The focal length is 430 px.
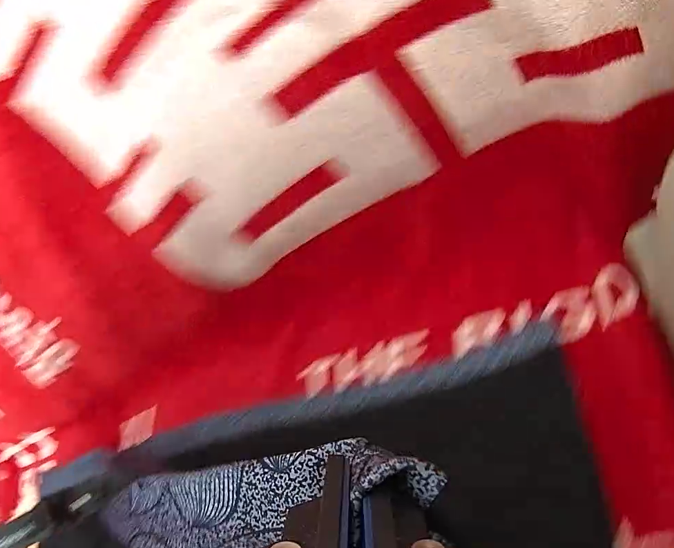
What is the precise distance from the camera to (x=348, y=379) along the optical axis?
276 mm

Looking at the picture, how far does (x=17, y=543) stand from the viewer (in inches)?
5.53

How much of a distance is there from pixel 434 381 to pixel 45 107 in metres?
0.285

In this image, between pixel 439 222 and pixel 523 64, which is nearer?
pixel 523 64

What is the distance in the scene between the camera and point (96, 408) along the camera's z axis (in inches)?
19.00

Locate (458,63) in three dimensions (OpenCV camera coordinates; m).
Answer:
(0.052, -0.096, 0.170)

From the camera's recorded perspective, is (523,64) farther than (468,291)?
No

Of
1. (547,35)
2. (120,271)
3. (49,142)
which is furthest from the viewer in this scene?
(120,271)

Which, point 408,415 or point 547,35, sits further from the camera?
point 408,415

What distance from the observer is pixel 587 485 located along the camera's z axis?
0.512ft

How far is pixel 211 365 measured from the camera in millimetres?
366

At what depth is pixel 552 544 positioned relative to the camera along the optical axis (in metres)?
0.151

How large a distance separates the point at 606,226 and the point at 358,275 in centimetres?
15.2

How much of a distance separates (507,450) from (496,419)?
1.8 cm

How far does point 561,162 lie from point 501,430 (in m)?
0.142

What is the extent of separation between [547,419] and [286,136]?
0.191 metres

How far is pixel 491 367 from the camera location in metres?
0.217

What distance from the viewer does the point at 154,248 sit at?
0.266 m

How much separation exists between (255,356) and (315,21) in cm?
25.7

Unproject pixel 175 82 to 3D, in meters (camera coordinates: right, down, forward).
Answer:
(-0.079, -0.099, 0.188)

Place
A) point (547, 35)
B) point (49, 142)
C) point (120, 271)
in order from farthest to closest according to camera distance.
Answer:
point (120, 271), point (49, 142), point (547, 35)

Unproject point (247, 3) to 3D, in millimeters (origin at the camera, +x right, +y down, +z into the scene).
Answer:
(-40, -123, 161)

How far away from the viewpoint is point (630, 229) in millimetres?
189
